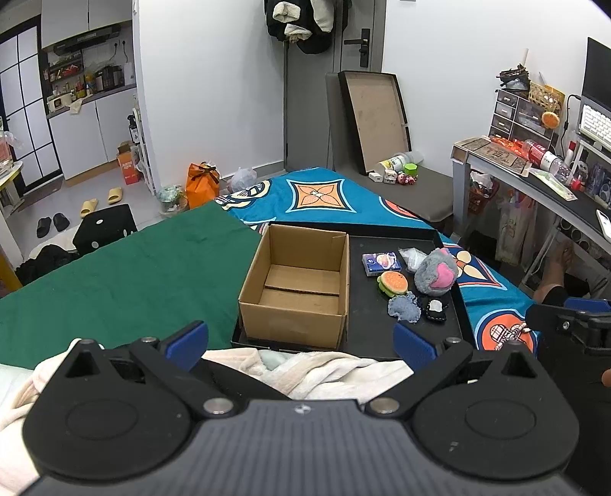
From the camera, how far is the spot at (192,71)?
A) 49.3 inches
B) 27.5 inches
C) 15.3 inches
A

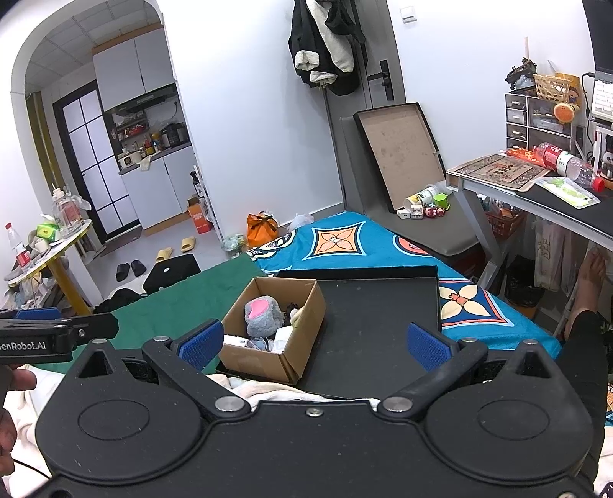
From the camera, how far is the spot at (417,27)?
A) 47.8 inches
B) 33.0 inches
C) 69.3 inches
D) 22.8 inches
B

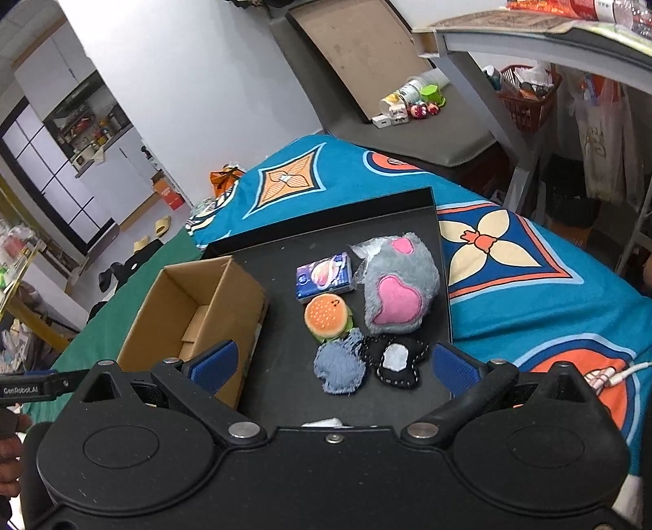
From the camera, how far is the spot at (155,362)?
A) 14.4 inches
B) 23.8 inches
A

